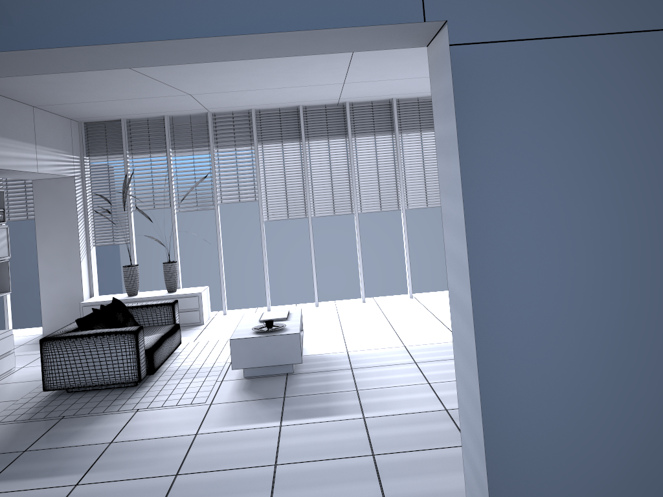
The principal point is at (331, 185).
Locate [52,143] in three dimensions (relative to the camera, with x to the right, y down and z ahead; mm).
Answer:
(-3709, -556, 7593)

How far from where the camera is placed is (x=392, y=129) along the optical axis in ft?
28.9

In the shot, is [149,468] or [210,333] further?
[210,333]

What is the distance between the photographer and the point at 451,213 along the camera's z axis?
227 cm

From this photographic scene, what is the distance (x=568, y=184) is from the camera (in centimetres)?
247

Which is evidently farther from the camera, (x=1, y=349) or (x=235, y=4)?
(x=1, y=349)

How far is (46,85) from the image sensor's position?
6.07m

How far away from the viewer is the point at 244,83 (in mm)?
6820

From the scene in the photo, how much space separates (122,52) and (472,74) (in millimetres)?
1437

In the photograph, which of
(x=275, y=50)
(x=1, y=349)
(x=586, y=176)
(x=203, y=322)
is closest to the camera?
(x=275, y=50)

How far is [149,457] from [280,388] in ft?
4.58

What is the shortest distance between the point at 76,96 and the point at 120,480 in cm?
470

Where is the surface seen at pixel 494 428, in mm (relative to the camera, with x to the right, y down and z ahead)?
(696, 1035, 2430)

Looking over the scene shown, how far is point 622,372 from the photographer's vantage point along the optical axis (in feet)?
8.06

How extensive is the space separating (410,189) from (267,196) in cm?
221

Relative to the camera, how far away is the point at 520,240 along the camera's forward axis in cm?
246

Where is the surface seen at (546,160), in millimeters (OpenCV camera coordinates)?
(932, -105, 2471)

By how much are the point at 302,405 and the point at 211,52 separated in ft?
10.4

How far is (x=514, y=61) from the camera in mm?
2477

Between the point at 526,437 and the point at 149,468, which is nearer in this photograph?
the point at 526,437

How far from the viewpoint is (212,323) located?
7.99 metres

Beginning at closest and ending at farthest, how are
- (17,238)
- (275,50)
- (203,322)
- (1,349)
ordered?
(275,50)
(1,349)
(203,322)
(17,238)

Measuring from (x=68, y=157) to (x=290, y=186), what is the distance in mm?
3182
